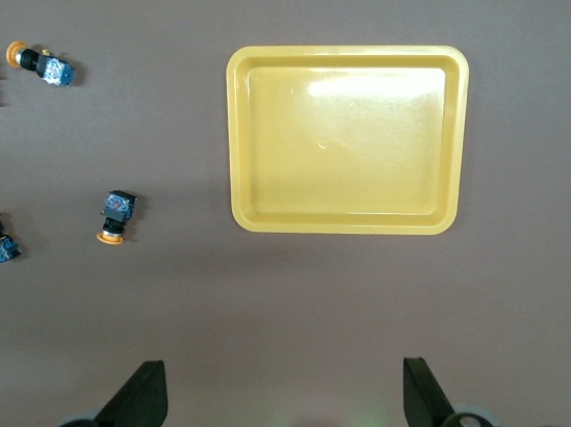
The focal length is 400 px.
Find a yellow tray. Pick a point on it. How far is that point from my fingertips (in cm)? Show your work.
Where the fingertips would meet: pixel (284, 366), depth ≈ 16.4 cm
Yellow tray: pixel (346, 134), depth ≈ 59.4 cm
Forward = object depth − fingertip depth = 59.4 − 16.4 = 43.0 cm
Right of the fingertips ≈ 6.3 cm
Down from the fingertips ≈ -18.6 cm
Total distance = √(forward² + right² + down²) = √(43.0² + 6.3² + (-18.6)²) = 47.3 cm
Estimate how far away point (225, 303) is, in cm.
66.9
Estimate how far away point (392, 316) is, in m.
0.656
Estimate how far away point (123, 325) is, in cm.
69.1
